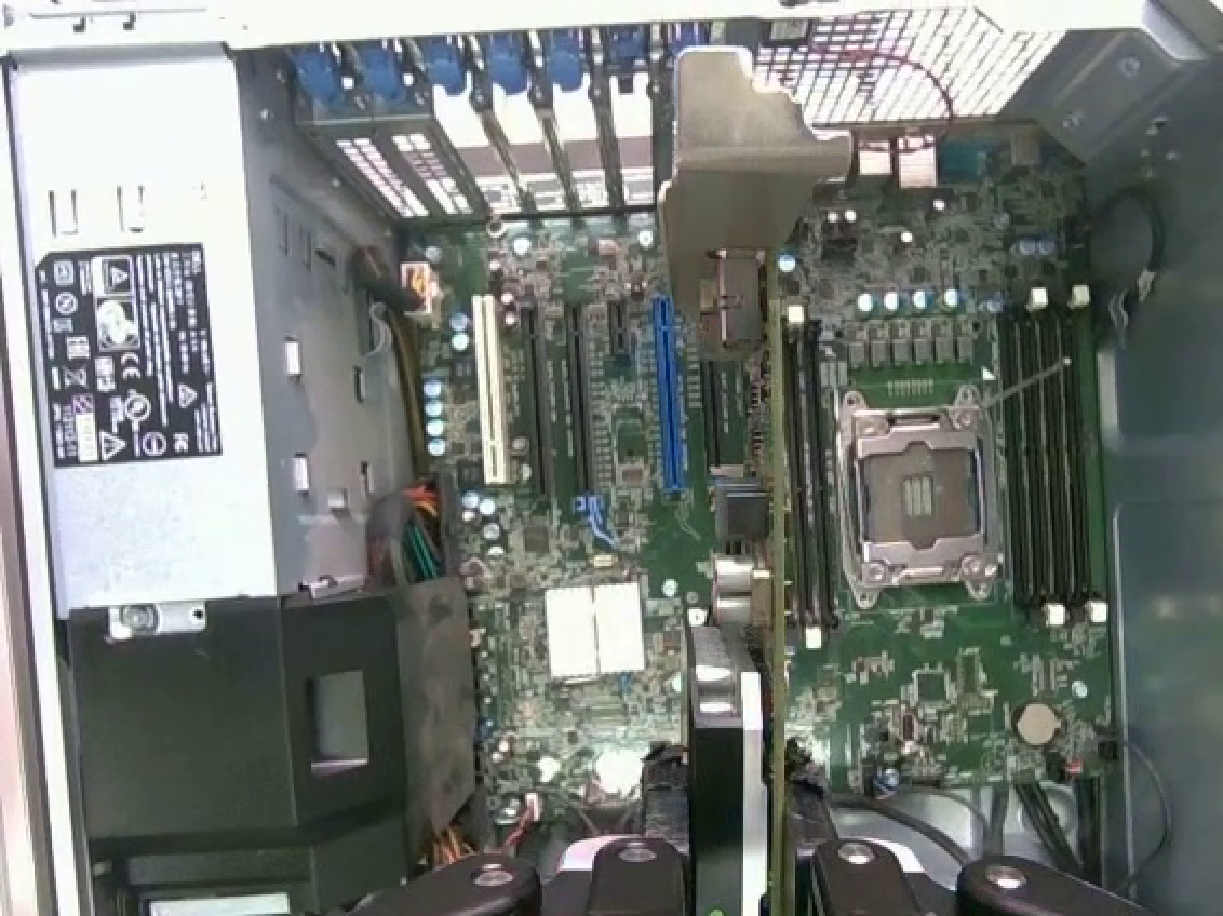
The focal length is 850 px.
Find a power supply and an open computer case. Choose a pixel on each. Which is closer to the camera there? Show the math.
Power supply: at (143, 348), depth ≈ 25.4 cm
Open computer case: at (1213, 435), depth ≈ 32.4 cm
Comparison: 25.4 < 32.4
Closer to the camera: power supply
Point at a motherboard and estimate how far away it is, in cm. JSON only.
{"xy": [930, 649], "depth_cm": 41.0}
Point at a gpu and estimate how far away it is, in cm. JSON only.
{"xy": [720, 798], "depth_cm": 12.9}
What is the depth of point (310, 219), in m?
0.303
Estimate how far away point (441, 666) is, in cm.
33.5
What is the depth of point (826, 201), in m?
0.400
